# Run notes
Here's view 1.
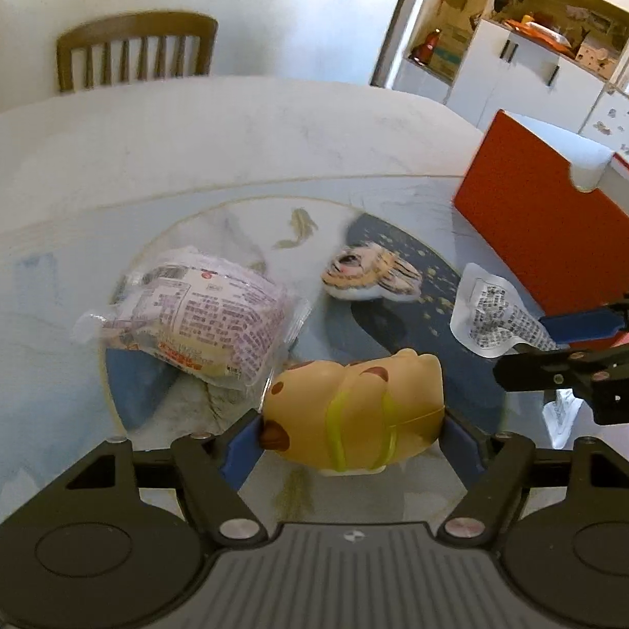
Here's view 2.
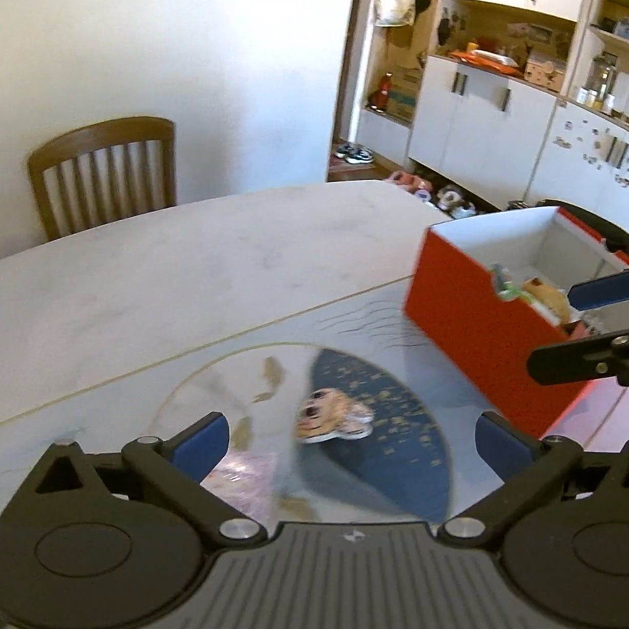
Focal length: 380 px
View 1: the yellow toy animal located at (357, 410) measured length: 67 millimetres
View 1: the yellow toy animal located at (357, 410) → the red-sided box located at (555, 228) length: 232 millimetres
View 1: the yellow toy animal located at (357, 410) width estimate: 41 millimetres
